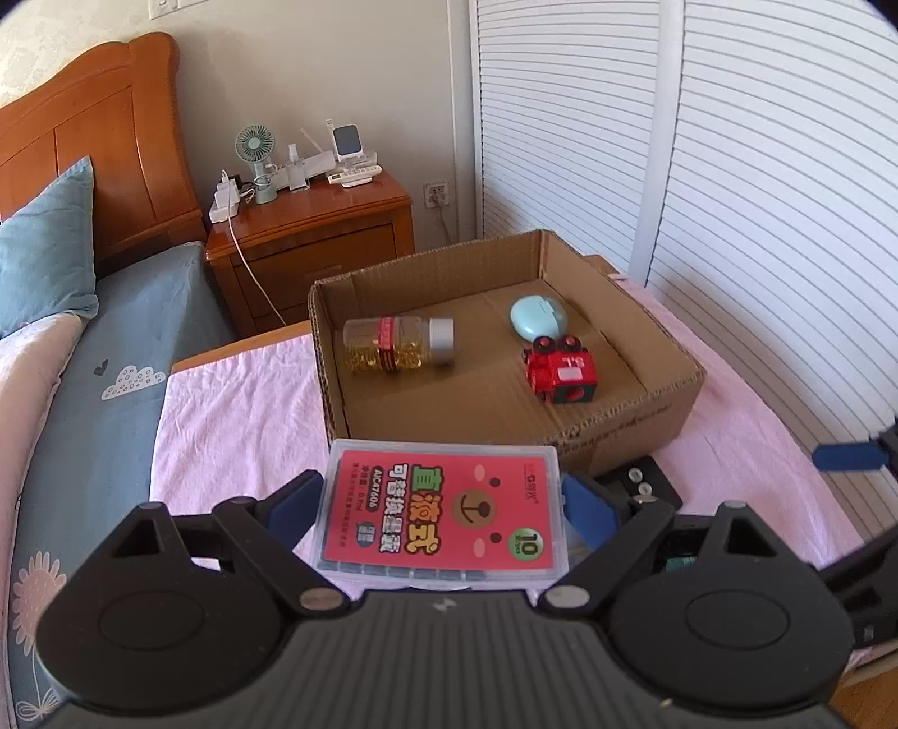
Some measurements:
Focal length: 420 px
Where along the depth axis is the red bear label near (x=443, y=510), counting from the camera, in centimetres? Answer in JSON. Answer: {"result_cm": 13.3}
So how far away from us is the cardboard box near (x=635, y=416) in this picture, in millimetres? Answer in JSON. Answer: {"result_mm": 238}
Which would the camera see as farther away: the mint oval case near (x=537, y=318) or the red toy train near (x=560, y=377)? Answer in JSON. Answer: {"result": "mint oval case"}
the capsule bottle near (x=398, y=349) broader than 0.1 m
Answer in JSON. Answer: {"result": false}
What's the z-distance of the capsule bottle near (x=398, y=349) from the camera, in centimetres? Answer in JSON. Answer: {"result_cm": 33.2}
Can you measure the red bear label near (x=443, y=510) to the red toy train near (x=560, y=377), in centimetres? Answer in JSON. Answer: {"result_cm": 19.3}
